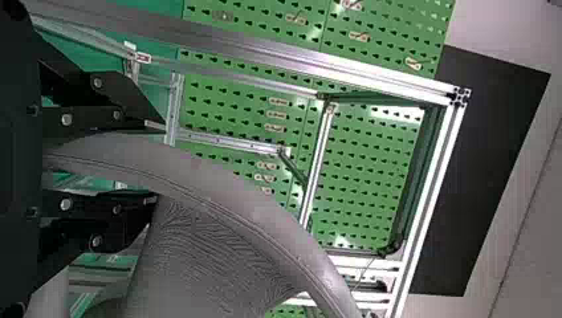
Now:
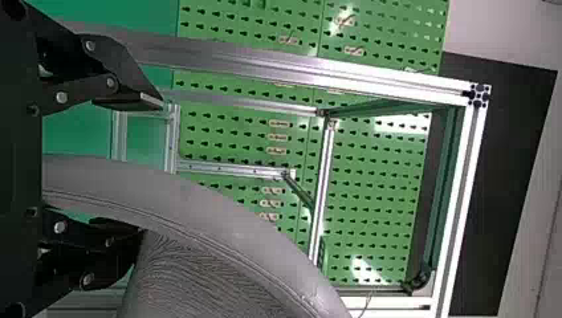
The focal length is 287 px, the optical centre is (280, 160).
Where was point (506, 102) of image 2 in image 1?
[497, 100]
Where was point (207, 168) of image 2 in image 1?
[206, 139]
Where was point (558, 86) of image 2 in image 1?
[549, 90]
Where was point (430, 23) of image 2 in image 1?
[435, 15]
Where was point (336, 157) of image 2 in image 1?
[330, 139]
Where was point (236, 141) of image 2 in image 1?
[236, 115]
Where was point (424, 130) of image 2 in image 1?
[417, 120]
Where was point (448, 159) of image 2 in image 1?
[428, 149]
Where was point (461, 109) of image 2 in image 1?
[444, 108]
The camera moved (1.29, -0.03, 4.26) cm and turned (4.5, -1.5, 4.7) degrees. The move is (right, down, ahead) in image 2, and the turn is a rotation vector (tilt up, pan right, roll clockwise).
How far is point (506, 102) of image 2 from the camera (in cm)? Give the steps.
Same point in image 1: (497, 100)
Lens distortion: small
Without the rotation = (497, 100) rotated by (-4.5, 1.5, -4.7) degrees = (501, 104)
Disparity in x = 501 - 506 = -5 px, too small to triangulate
Depth by eye ≈ 127.1 cm
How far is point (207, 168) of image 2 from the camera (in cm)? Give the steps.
Same point in image 1: (206, 139)
Lens distortion: small
Without the rotation = (206, 139) rotated by (-4.5, 1.5, -4.7) degrees = (214, 167)
Disparity in x = 214 - 207 = 7 px, too small to triangulate
Depth by eye ≈ 100.0 cm
